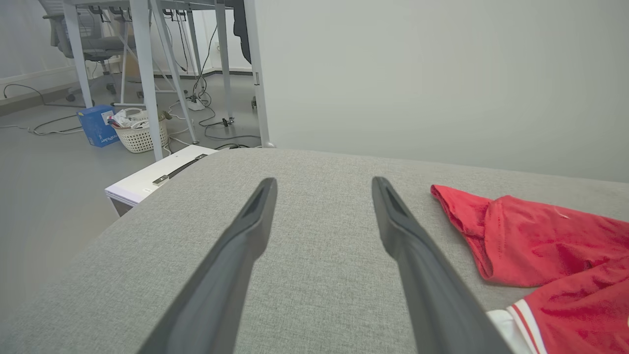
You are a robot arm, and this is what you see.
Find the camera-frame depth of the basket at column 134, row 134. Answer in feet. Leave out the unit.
3.9
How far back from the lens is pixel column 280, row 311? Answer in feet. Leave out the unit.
0.7
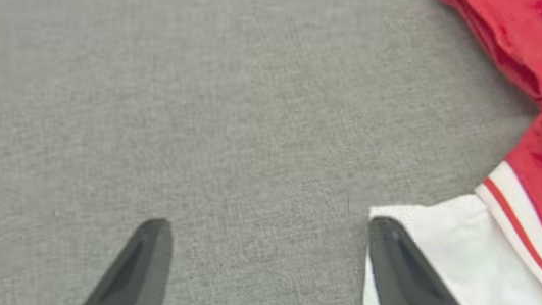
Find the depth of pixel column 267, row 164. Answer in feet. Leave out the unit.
0.8
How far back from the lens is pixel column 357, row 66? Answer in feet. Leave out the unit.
0.8
